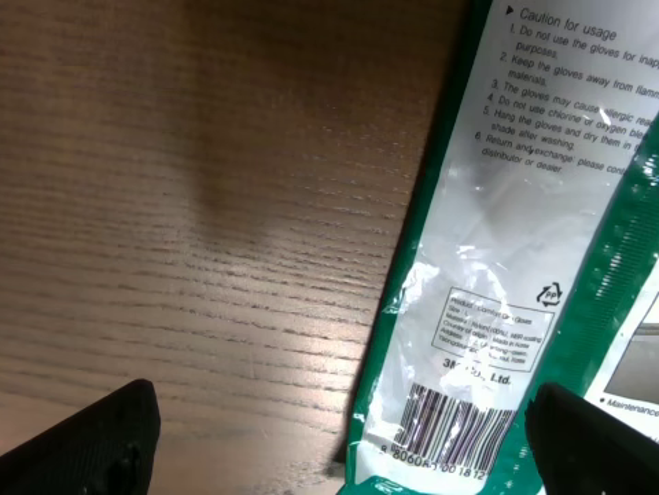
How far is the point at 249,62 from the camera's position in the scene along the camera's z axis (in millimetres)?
126

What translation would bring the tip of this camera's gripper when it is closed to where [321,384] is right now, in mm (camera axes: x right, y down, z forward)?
(-4, 16, 68)

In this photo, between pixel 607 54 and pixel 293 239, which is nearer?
pixel 607 54

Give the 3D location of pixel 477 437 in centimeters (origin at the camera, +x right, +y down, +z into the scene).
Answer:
(5.2, 6.8, 15.6)

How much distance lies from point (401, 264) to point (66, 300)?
11.3 centimetres

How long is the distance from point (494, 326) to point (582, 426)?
71 millimetres

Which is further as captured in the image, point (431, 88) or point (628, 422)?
point (628, 422)

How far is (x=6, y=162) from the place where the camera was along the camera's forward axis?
135 millimetres

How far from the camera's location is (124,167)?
0.446 ft

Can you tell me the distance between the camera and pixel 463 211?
0.432 feet

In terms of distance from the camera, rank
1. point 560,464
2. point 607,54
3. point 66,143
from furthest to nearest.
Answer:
point 66,143 → point 607,54 → point 560,464

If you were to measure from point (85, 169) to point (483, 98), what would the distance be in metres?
0.12

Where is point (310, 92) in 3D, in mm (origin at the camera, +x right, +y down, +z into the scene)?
(-5, -44, 129)

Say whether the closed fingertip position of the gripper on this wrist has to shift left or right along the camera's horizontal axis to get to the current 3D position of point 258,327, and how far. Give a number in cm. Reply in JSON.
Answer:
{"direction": "left", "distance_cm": 2.6}

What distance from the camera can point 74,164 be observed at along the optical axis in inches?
5.34

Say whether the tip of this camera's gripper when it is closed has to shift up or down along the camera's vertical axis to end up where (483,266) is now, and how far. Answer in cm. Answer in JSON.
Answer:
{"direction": "up", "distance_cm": 2.8}

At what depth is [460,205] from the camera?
13.1cm

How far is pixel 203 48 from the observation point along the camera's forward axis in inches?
4.90

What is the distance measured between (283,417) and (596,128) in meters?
0.14

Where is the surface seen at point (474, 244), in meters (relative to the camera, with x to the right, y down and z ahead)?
(0.044, -0.001, 0.135)

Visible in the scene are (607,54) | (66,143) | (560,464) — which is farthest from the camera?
(66,143)

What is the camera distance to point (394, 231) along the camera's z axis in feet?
0.47

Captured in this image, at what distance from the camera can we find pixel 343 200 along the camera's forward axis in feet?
0.46

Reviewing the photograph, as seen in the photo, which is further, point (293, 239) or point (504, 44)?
point (293, 239)

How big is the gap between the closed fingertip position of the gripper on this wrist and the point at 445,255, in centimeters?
6.3

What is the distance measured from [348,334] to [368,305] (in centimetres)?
1.3

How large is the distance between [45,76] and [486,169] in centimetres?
12.8
